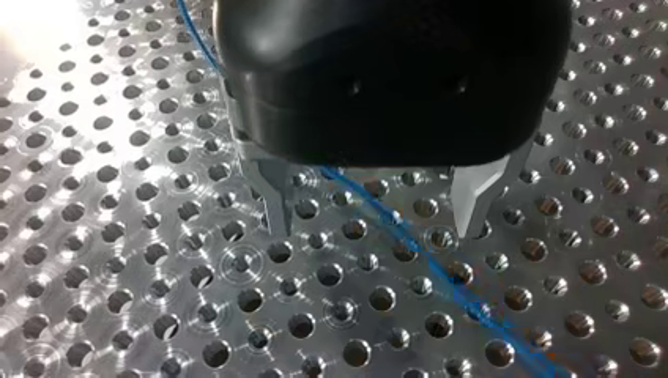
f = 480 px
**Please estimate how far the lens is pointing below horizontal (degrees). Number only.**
57

